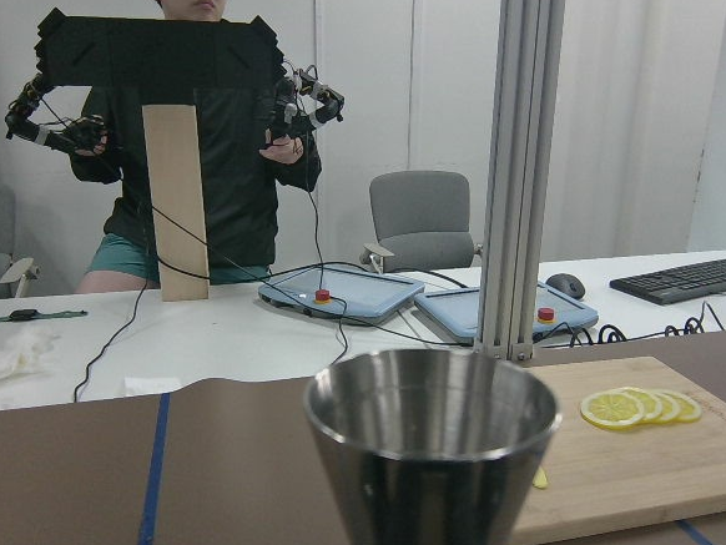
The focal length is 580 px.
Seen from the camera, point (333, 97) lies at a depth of 113.5 cm.
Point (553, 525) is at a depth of 42.0 cm.
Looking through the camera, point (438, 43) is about 252.0 cm away.
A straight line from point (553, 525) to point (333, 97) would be 90.9 cm long.
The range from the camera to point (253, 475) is 50.2 cm.
